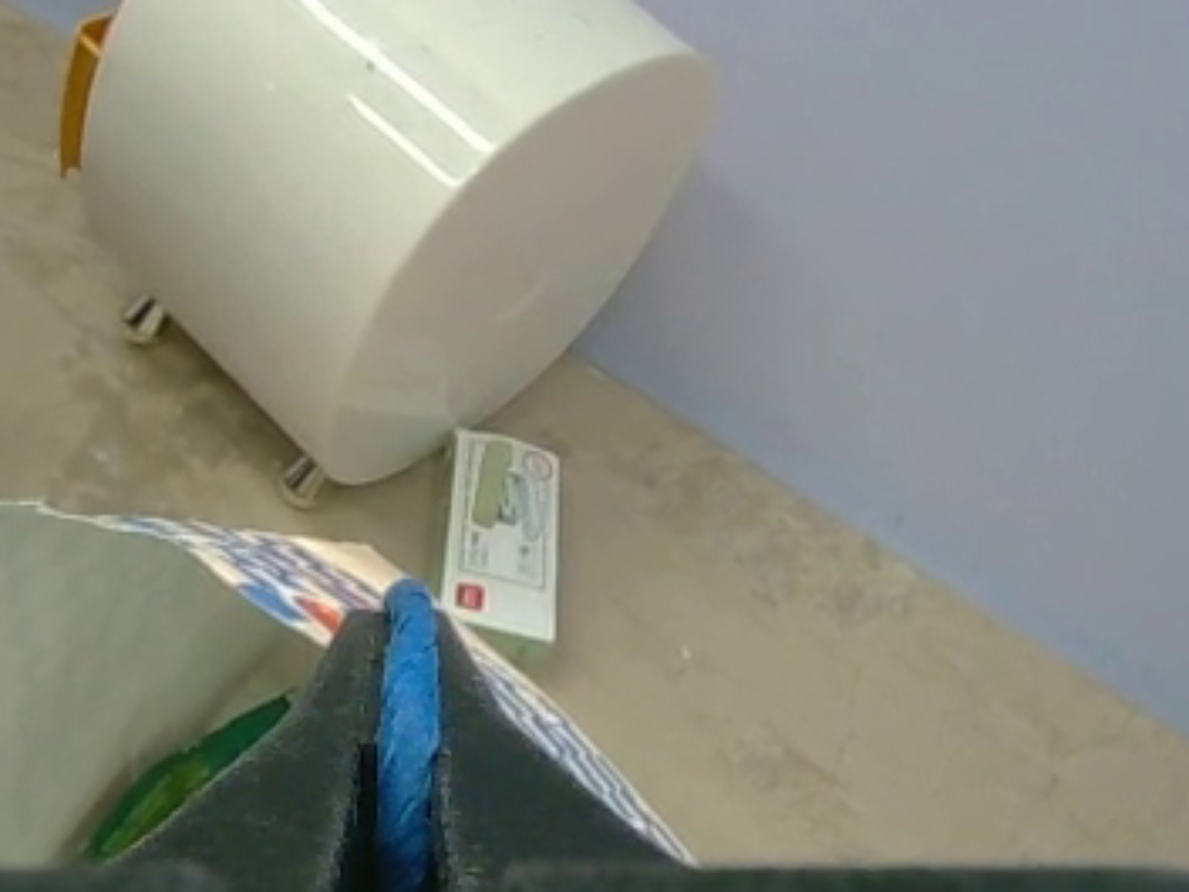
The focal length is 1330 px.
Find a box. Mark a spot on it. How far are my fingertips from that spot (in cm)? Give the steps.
Where the fingertips would meet: pixel (396, 636), depth ≈ 15.0 cm
Box: pixel (500, 509), depth ≈ 63.2 cm
Ahead = object depth - fingertip depth = 63.2 - 15.0 = 48.2 cm
Right of the fingertips ≈ 4.6 cm
Down from the fingertips ≈ -0.9 cm
Straight-line distance = √(ahead² + right² + down²) = √(48.2² + 4.6² + (-0.9)²) = 48.4 cm
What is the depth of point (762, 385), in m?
0.73
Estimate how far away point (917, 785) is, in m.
0.65
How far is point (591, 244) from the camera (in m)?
0.61
